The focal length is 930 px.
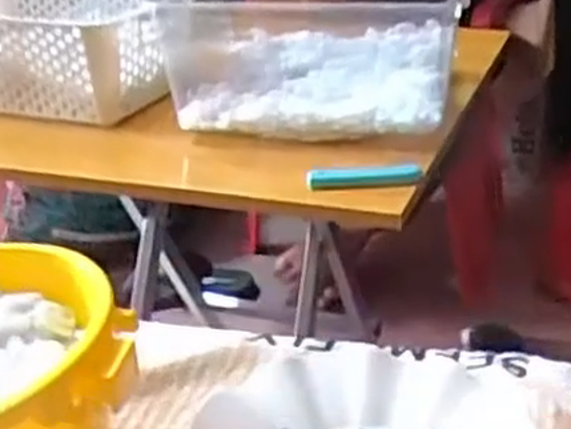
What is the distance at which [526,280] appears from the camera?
1.579 metres

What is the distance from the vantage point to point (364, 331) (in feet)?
5.044

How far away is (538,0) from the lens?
191.6 centimetres

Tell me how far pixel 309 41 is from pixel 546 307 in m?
0.704

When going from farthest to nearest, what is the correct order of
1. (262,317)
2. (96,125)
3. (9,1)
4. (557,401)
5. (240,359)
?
(262,317) > (9,1) > (96,125) > (240,359) > (557,401)

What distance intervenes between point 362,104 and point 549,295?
2.755 feet

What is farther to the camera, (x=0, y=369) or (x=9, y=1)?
(x=9, y=1)

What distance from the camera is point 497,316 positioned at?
1.561 meters

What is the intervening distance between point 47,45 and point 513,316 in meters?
0.922

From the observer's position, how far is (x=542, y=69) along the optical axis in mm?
1751

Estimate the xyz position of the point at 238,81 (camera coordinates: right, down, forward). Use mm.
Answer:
(-52, -148, 1034)

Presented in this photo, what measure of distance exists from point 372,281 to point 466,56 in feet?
1.899

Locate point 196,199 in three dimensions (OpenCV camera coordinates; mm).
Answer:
(-79, -14, 833)

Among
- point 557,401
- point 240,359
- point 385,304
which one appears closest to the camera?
point 557,401

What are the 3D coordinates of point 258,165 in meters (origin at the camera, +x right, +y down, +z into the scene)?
(-0.025, -0.046, 0.870)

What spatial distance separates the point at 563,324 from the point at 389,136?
79.9cm

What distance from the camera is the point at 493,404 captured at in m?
0.503

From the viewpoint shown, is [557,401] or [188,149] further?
[188,149]

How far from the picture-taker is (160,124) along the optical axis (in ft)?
3.136

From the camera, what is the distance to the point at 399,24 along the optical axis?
104.9cm

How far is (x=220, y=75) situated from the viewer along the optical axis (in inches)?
41.21

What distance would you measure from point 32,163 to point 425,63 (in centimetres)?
44.6

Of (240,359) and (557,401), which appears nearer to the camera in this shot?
(557,401)
